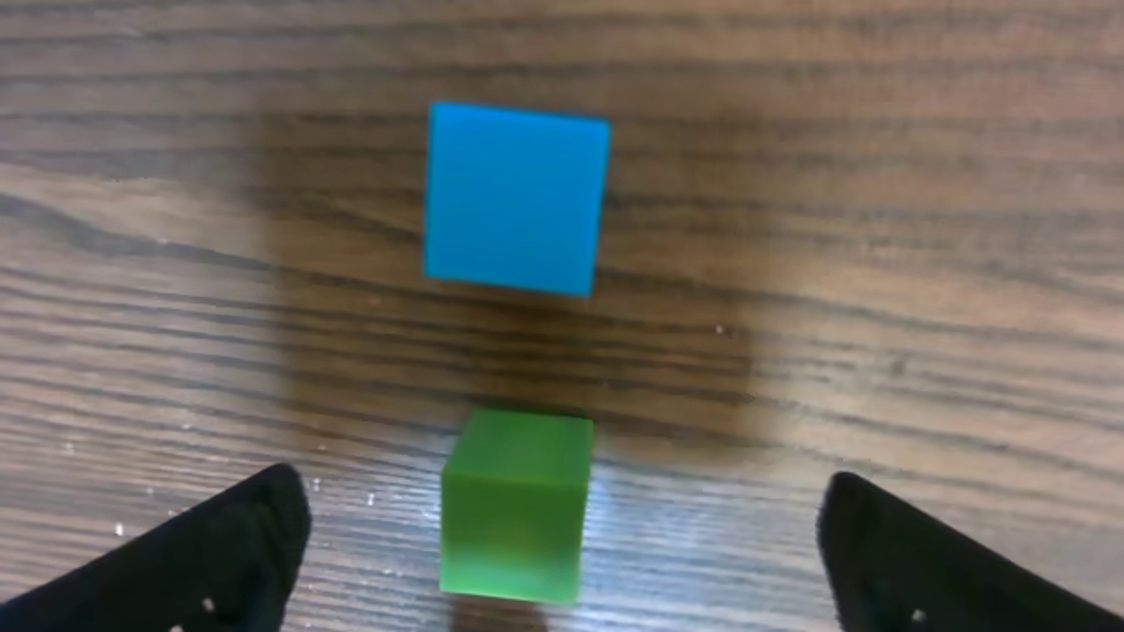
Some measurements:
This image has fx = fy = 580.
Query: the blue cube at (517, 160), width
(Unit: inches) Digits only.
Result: 1.1
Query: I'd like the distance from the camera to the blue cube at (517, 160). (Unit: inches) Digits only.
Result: 3.5
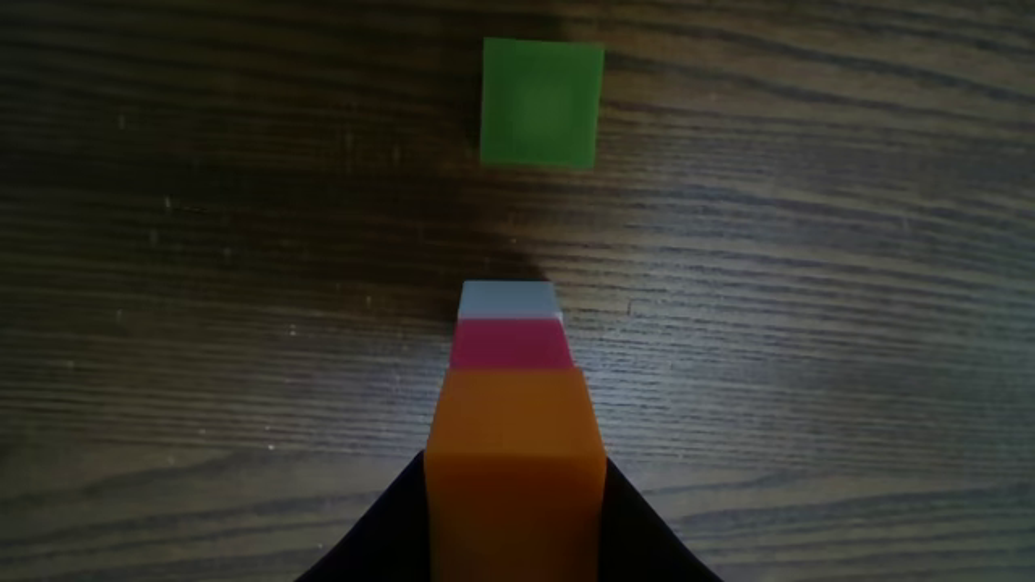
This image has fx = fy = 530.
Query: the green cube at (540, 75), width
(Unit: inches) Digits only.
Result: 1.0
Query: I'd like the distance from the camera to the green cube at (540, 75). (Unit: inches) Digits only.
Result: 4.5
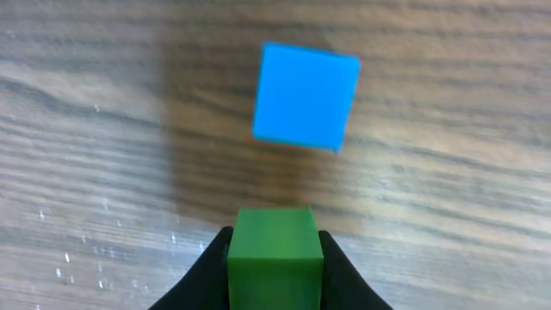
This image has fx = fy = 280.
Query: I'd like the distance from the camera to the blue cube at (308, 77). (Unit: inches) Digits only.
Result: 3.2
